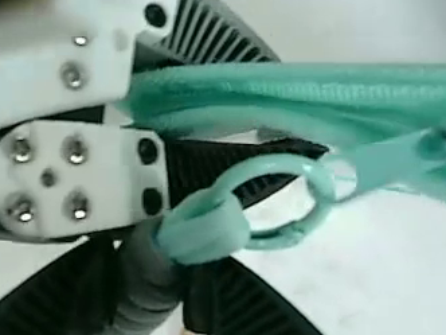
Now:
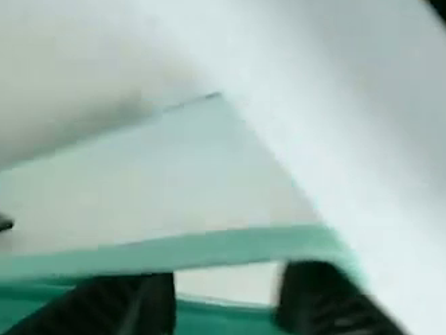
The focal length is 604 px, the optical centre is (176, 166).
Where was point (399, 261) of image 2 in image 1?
out of view
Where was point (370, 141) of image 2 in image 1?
out of view
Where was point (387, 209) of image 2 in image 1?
out of view
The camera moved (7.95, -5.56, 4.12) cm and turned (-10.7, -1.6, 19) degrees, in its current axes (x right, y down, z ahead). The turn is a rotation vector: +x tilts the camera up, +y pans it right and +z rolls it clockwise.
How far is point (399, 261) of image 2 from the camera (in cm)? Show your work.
In image 1: out of view, so can't triangulate
Estimated depth ≈ 30.3 cm
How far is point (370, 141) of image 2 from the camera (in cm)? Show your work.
In image 1: out of view, so can't triangulate
Estimated depth ≈ 30.7 cm
